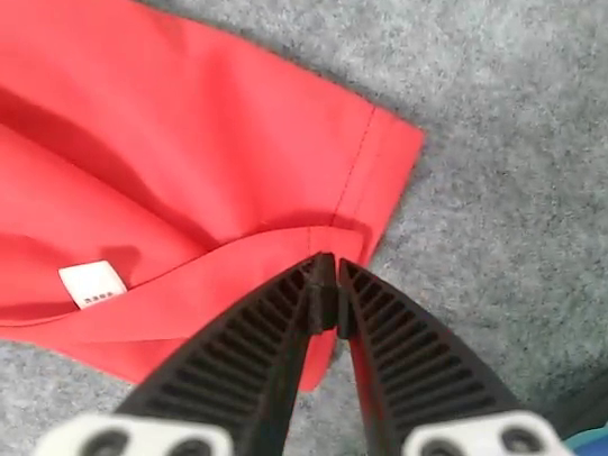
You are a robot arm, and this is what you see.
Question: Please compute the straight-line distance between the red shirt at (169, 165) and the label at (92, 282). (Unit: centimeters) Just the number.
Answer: 4.5

